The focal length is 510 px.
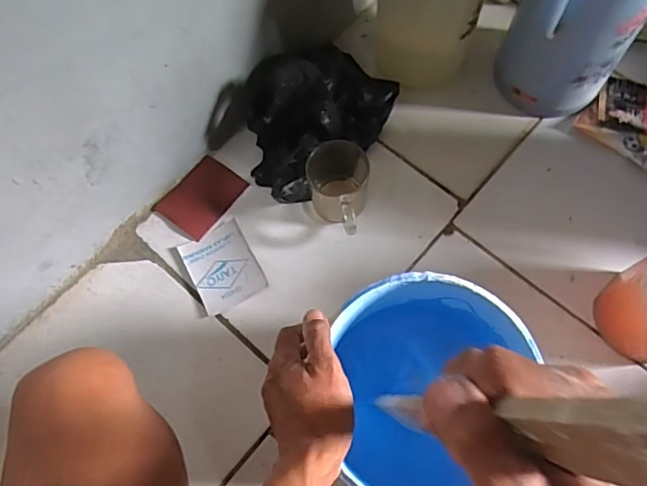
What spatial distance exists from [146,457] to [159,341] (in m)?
0.228

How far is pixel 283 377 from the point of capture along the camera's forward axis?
1.253 ft

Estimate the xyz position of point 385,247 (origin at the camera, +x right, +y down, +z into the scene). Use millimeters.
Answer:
(75, 6, 619)

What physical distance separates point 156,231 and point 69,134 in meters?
0.173

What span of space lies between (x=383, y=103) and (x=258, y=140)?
16.9 centimetres

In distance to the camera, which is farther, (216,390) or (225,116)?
(225,116)

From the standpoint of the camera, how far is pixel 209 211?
2.106ft

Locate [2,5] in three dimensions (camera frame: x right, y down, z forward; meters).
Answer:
(-0.235, -0.174, 0.376)

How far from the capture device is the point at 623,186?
2.004ft

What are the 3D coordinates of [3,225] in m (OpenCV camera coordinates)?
(-0.316, -0.018, 0.507)

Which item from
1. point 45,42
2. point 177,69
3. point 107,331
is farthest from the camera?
point 107,331

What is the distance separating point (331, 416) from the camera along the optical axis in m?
0.358

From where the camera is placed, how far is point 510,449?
0.602 ft

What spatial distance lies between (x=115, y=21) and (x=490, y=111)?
471 mm

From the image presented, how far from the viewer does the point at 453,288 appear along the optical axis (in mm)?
421

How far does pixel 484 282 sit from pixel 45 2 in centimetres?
50.4

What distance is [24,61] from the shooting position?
418 mm

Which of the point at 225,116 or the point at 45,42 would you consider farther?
the point at 225,116

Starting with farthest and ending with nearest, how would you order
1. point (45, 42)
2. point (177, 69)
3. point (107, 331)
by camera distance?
point (107, 331) > point (177, 69) > point (45, 42)

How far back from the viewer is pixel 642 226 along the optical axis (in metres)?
0.594

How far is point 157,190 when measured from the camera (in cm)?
65.0

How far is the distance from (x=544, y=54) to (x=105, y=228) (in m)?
0.545

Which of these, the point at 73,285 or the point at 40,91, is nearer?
the point at 40,91
